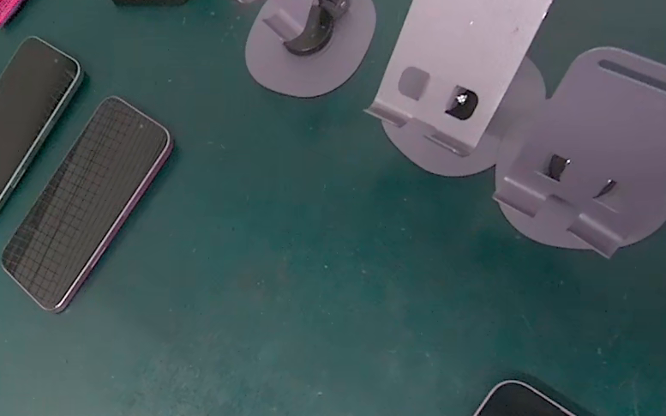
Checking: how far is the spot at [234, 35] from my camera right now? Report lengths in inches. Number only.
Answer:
16.9
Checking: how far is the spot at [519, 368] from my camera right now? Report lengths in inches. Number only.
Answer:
13.1
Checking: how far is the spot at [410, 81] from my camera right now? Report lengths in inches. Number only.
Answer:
13.4
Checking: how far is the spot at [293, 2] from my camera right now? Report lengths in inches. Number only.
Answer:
14.1
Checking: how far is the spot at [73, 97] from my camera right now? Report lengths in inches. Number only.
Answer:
16.9
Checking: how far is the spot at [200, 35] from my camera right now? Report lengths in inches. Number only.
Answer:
17.1
